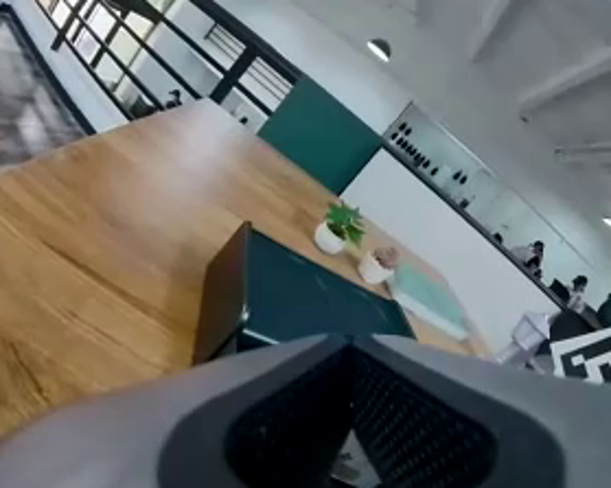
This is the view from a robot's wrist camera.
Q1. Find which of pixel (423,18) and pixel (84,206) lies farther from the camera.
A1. pixel (423,18)

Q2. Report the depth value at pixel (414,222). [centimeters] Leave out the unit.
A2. 120.0

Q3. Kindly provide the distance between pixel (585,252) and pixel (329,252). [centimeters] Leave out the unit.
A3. 687.2

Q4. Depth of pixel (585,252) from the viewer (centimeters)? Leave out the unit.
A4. 508.7

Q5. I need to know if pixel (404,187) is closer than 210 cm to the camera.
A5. yep

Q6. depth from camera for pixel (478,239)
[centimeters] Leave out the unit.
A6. 116.8

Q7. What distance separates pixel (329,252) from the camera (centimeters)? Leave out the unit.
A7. 62.9

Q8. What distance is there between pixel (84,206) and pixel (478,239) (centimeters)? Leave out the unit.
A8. 123.0

